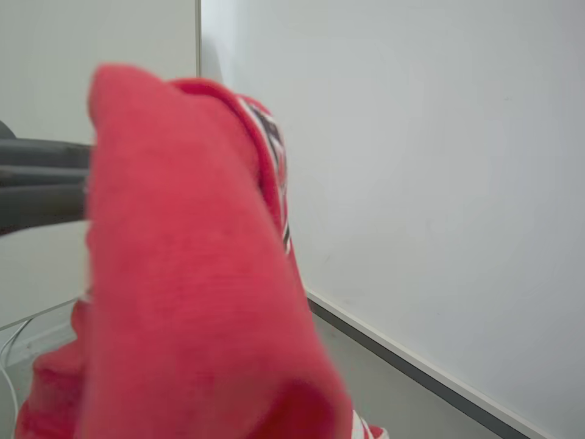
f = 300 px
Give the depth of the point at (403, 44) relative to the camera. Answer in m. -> Around 0.589 metres.
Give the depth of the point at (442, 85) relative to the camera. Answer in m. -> Around 0.564 metres.
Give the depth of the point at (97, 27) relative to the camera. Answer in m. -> Around 0.543 metres.
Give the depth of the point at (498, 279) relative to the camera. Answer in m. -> Around 0.568 metres.
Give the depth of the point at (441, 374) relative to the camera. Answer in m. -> Around 0.661 metres.
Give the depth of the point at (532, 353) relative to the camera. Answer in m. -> Around 0.553 metres.
